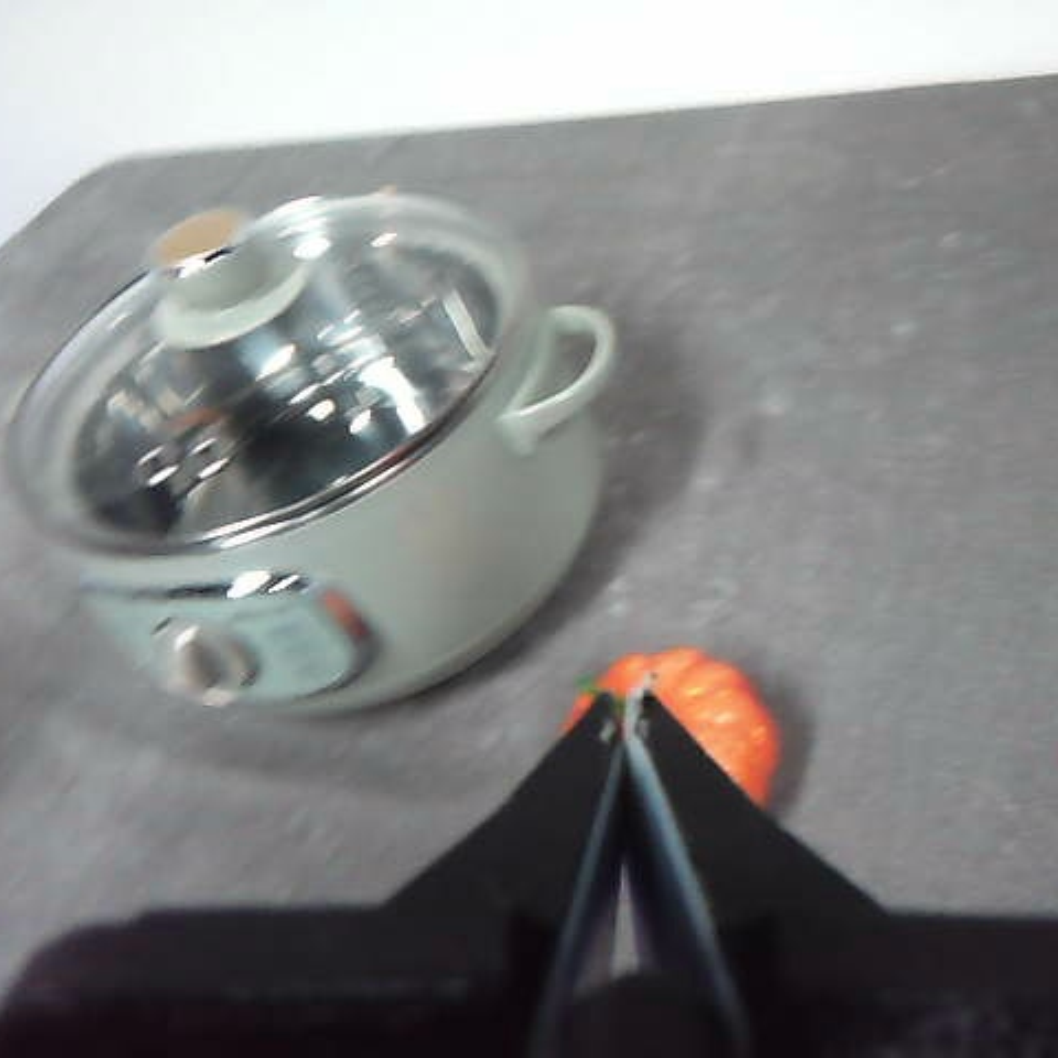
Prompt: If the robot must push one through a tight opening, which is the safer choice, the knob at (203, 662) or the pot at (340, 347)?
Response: The knob.

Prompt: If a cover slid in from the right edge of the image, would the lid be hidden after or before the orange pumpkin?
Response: After.

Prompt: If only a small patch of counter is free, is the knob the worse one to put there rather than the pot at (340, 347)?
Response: No.

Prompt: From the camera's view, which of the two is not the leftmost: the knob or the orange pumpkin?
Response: The orange pumpkin.

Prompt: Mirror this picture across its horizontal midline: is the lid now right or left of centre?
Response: Left.

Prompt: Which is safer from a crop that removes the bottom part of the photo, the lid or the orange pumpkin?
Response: The lid.

